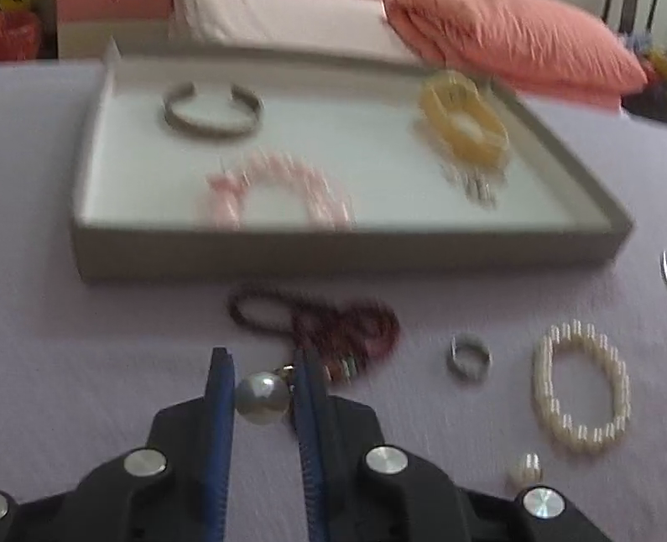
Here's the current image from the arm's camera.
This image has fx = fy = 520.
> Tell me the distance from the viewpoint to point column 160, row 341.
about 20.2 cm
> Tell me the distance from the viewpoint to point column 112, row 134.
about 29.0 cm
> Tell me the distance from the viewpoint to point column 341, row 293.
about 24.5 cm
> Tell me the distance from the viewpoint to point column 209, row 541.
about 6.2 cm
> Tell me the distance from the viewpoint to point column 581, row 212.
about 34.1 cm
